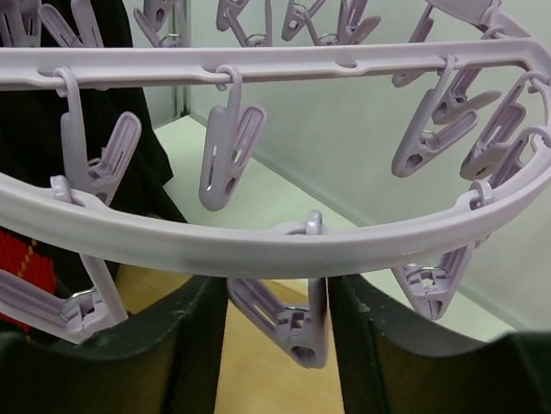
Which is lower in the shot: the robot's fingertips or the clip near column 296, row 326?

In the shot, the clip near column 296, row 326 appears lower than the robot's fingertips.

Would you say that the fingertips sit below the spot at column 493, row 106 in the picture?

Yes.

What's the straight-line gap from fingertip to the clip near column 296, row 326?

2.3 centimeters in a straight line.

